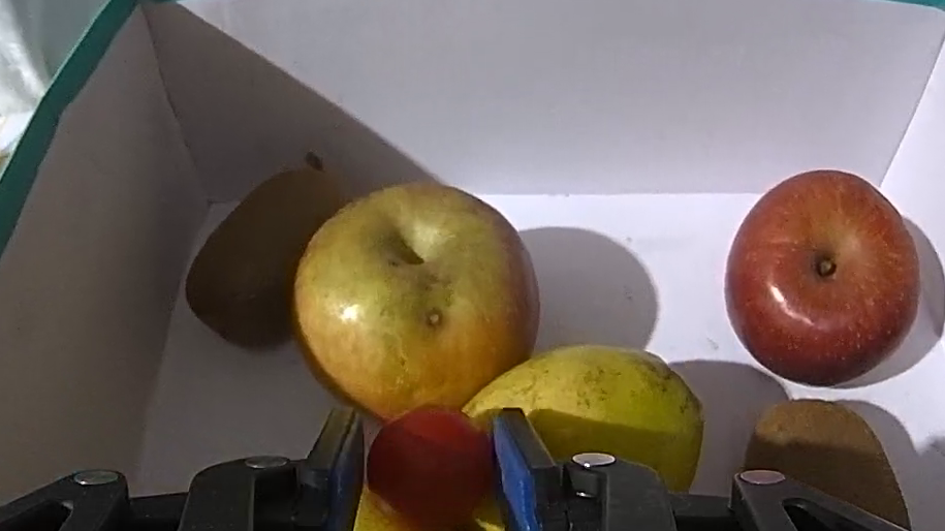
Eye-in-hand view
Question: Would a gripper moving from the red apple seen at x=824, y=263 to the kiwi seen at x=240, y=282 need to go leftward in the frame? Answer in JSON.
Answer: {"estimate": "yes"}

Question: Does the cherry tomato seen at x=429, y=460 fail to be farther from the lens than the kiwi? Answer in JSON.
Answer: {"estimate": "yes"}

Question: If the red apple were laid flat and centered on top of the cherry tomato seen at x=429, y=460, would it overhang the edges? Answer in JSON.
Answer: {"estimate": "yes"}

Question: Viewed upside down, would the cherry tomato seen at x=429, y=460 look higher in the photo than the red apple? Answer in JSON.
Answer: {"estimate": "yes"}

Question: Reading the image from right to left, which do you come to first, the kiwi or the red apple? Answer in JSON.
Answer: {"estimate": "the red apple"}

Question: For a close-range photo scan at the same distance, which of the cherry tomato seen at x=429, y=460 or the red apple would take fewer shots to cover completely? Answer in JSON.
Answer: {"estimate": "the cherry tomato"}

